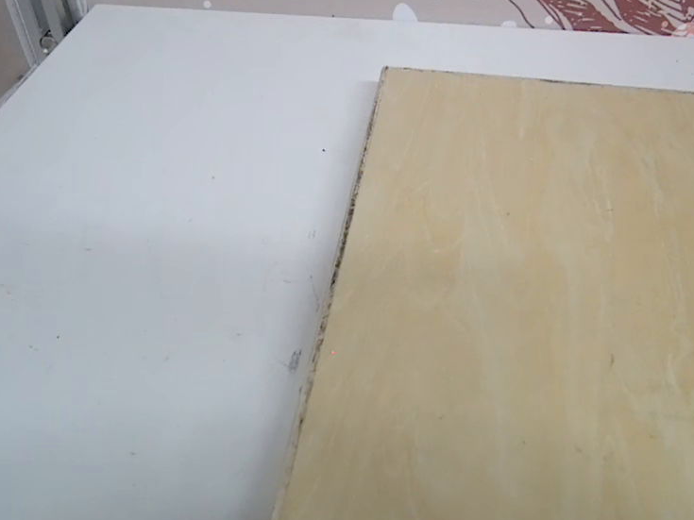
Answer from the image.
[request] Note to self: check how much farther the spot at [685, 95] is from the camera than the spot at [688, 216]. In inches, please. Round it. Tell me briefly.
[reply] Just about 2 inches.
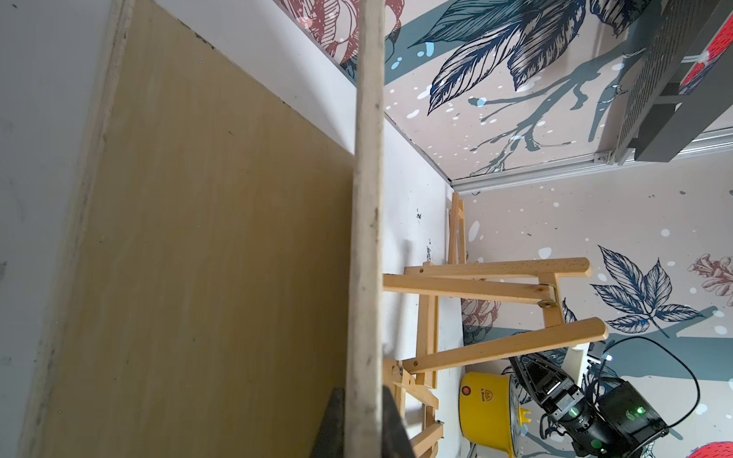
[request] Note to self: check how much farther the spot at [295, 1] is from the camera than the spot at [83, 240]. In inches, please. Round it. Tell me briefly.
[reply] Just about 8 inches.
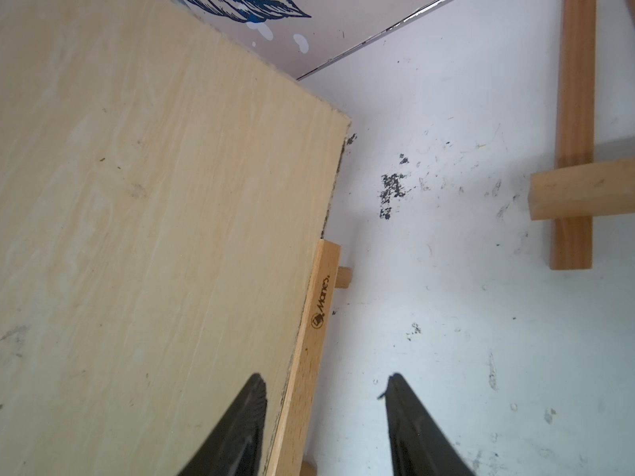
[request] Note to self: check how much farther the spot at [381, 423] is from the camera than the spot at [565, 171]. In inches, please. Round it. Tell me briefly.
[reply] Just about 2 inches.
